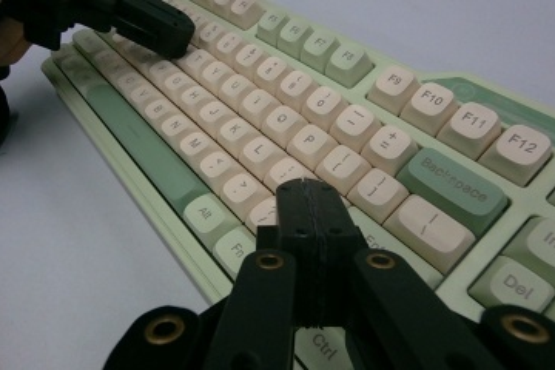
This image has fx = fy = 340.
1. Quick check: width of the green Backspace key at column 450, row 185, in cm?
1.7 cm
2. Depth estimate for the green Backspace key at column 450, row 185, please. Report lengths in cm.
12.3 cm
